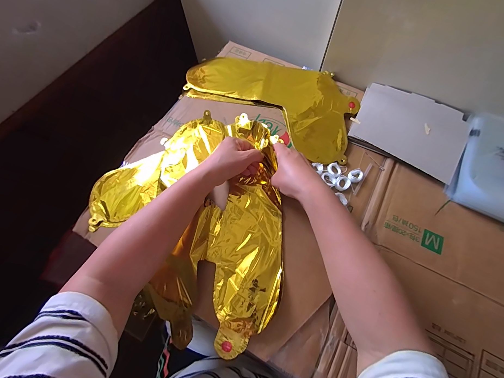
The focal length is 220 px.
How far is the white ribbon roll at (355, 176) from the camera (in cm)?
41.9
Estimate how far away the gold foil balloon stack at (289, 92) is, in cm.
49.2
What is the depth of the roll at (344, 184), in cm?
41.3
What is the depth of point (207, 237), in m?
0.38
